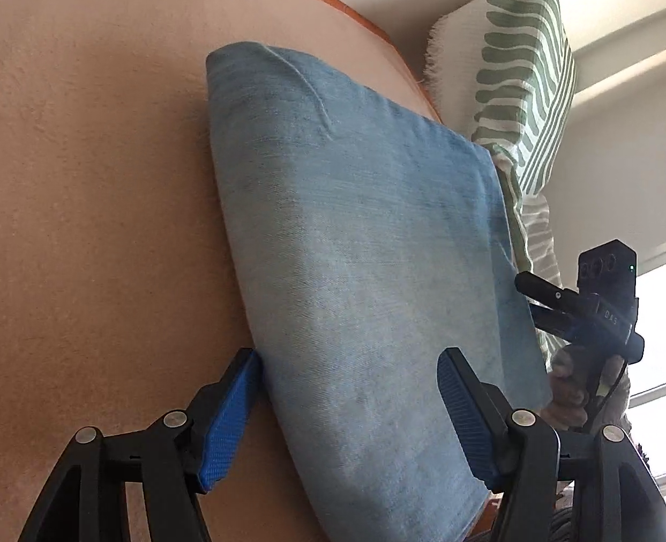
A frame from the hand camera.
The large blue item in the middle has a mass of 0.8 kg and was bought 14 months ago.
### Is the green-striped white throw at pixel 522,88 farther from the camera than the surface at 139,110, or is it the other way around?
the green-striped white throw at pixel 522,88

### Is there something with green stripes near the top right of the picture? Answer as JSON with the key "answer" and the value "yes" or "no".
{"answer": "yes"}

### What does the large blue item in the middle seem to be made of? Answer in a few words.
Woven fabric

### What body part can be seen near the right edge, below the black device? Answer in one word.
Hand

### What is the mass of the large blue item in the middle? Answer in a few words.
0.8 kg

